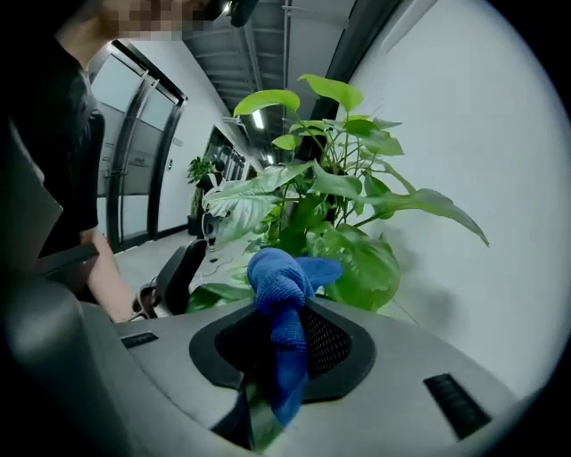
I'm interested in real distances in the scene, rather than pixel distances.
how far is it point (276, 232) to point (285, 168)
The 3D distance between point (276, 232) and point (285, 168) comes to 0.35 metres.
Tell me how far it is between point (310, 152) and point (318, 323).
Point (310, 152) and point (318, 323) sit about 4.60 metres from each other.
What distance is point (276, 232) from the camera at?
The distance between the lens and point (276, 232) is 0.57 metres.
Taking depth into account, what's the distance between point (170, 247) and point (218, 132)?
In the real scene, point (170, 247) and point (218, 132) are separated by 3.27 metres, point to point.
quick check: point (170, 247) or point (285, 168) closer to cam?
Looking at point (170, 247) and point (285, 168), the camera sits closer to point (285, 168).
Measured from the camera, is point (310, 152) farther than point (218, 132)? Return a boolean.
true
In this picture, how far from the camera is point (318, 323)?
Point (318, 323) appears at a camera distance of 0.07 metres.
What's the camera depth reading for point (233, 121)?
The depth of point (233, 121) is 3.21 metres.
